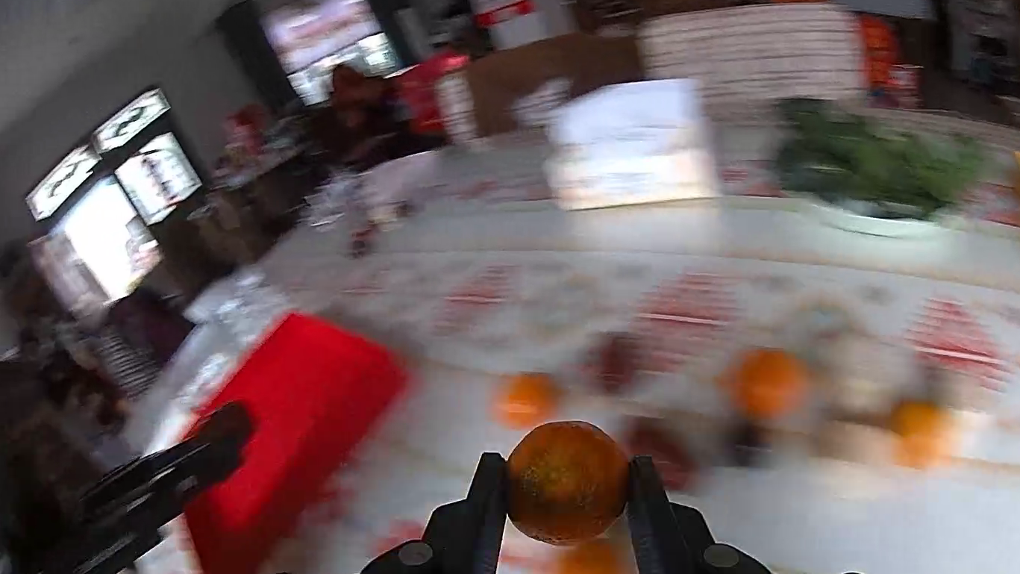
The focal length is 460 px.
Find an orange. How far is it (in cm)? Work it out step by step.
Pixel: (566, 479)
Edges: (568, 420), (568, 546)
Apparent size = 546 − 420 = 126 px
Real size ≈ 3.2 cm
Depth = focal length × real size / apparent size = 460 × 3.2 / 126 = 11.7 cm
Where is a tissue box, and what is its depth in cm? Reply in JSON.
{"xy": [633, 148], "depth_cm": 37.2}
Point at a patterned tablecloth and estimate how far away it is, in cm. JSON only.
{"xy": [903, 550], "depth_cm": 14.4}
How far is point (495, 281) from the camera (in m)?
0.395
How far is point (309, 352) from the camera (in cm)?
41.8
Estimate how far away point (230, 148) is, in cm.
328.4
